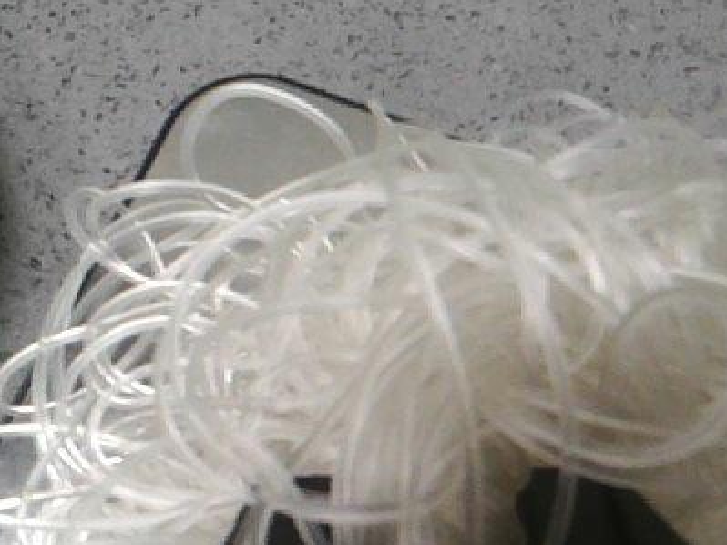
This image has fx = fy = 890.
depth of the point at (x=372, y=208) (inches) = 5.7
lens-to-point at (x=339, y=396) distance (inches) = 4.8
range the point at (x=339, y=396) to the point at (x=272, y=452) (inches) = 0.5
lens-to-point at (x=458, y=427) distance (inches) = 4.4
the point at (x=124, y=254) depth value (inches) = 8.8
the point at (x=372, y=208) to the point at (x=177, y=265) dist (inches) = 2.4
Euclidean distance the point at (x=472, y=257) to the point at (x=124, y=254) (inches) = 4.7
